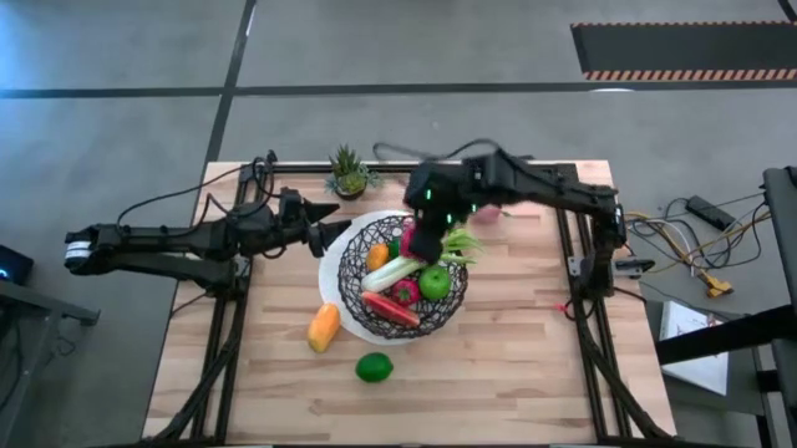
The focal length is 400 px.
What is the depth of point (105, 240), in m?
0.71
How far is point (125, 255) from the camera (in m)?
0.79
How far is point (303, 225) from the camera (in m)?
0.79
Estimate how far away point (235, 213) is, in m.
0.70
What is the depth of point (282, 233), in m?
0.78
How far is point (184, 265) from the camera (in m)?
0.87
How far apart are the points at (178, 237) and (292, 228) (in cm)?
20.7
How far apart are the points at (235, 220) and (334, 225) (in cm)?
18.4
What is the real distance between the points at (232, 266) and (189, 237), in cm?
21.3
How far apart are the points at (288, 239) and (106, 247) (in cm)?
31.3
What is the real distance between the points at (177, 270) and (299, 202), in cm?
33.3
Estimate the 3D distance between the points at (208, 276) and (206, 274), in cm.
0.9
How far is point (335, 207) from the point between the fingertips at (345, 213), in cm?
3.9
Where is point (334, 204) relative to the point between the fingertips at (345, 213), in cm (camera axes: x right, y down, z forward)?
-2.7, -2.0, 2.1
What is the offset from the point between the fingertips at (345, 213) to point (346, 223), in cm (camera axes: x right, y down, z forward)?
0.8, 2.1, -3.8
